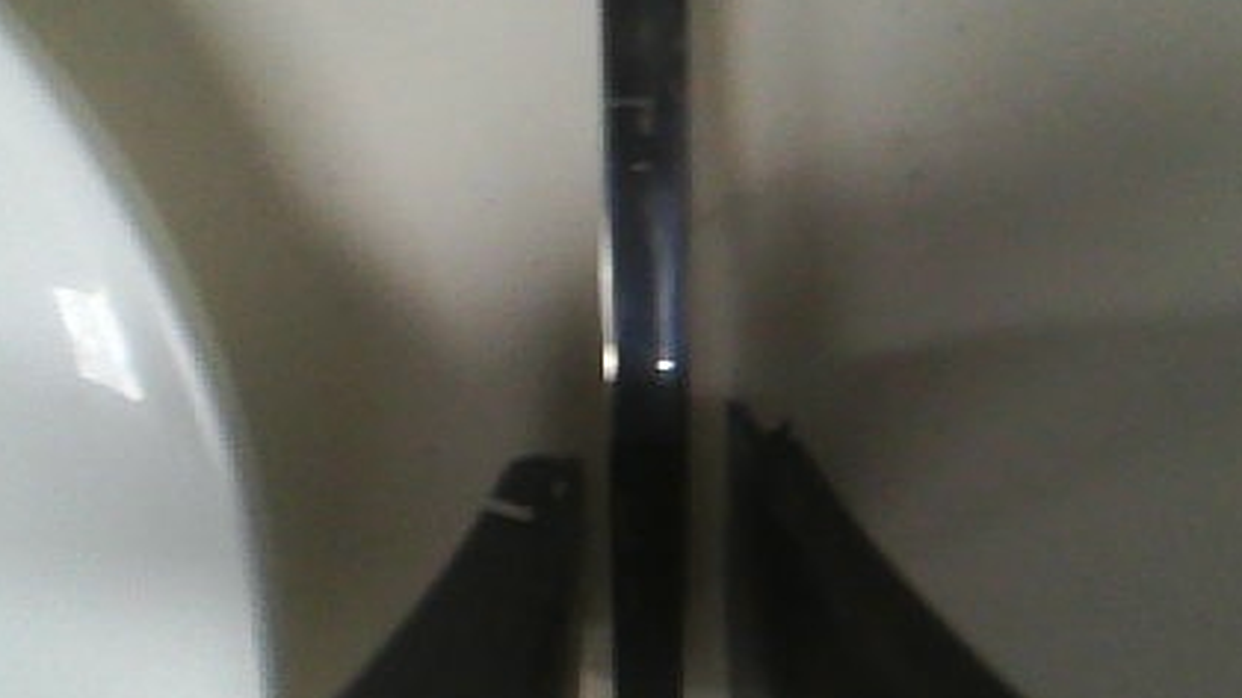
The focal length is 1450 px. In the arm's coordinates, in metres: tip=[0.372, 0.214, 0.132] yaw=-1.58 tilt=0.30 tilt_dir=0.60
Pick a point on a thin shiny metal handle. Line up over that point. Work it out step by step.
Thin shiny metal handle: pixel (649, 598)
Where the gripper would land: (686, 532)
Gap right in the image ≈ -0.004 m
Gap up in the image ≈ -0.006 m
Image right, in the arm's axes = (cos(yaw), sin(yaw)) = (cos(-1.58), sin(-1.58)) = (-0.009, -1.000)
Image up, in the arm's axes = (-sin(yaw), cos(yaw)) = (1.000, -0.009)
Move = gap right × image right + gap up × image up = -0.004 × (-0.009, -1.000) + (-0.006) × (1.000, -0.009) = (-0.006, 0.004) m
Target = tip + move = (0.372, 0.214) + (-0.006, 0.004) = (0.366, 0.218) m
Length of the move = √((-0.006)² + 0.004²) = 0.007 m
Already lined up (within 0.02 m)? 0.007 < 0.02, so yes
